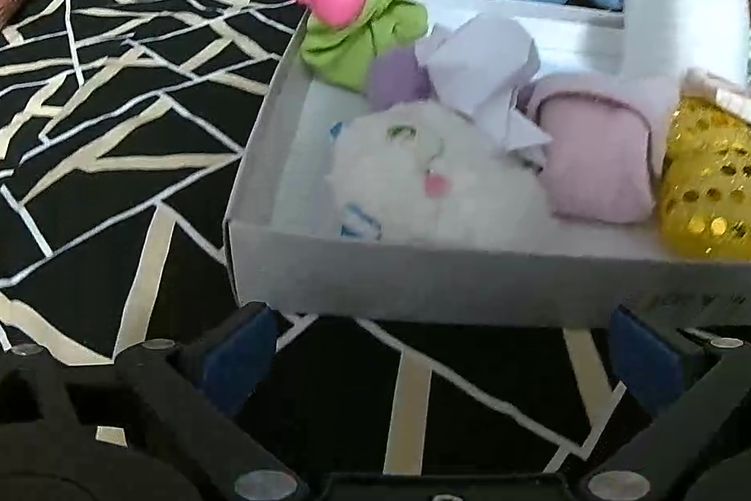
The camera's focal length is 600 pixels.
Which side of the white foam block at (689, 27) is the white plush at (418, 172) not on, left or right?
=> Right
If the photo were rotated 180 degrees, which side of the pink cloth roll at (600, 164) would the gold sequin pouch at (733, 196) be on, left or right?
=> Left
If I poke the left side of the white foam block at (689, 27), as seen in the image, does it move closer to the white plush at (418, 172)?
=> No
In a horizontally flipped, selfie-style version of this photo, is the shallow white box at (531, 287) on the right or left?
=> Left
